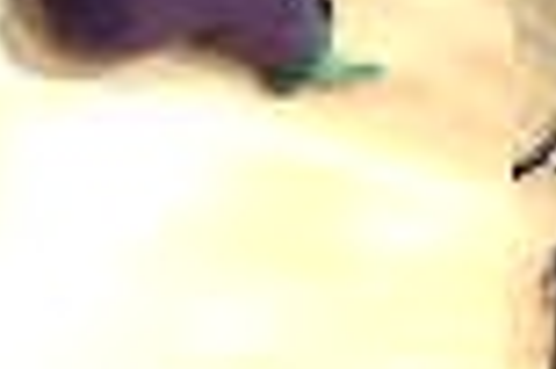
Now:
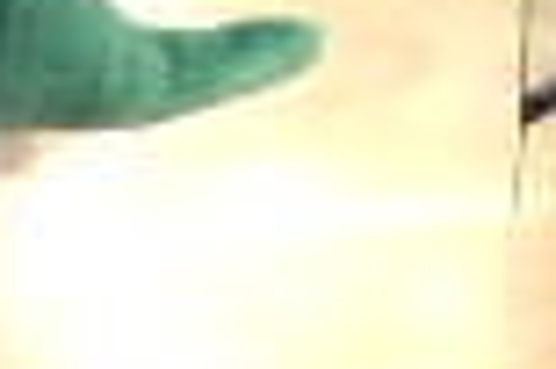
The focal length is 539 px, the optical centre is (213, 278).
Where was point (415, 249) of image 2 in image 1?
[465, 214]
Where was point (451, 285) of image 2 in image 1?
[481, 243]
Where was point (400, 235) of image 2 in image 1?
[459, 203]
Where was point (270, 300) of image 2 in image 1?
[405, 214]
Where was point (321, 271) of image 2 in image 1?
[425, 208]
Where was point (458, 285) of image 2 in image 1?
[485, 245]
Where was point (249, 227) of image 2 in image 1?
[399, 172]
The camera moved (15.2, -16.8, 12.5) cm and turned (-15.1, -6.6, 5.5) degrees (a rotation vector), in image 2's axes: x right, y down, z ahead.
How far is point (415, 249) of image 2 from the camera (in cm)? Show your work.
Match in image 1: (465, 214)
Lens distortion: too large to triangulate
Depth by eye ~ 24.3 cm
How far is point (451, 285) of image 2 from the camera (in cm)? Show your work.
Match in image 1: (481, 243)
Lens distortion: too large to triangulate
Depth by eye ~ 26.1 cm
